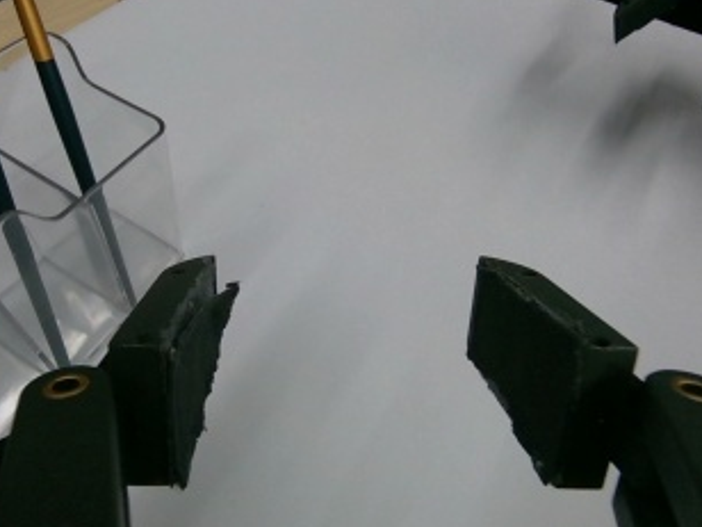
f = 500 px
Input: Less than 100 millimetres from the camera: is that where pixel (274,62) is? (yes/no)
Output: No.
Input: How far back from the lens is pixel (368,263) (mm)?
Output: 268 millimetres.
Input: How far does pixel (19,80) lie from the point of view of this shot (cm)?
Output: 18.9 centimetres.
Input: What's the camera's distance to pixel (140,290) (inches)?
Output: 8.8 inches.
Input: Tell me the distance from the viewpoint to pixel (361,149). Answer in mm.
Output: 316 millimetres.
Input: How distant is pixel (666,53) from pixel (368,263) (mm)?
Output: 357 millimetres.
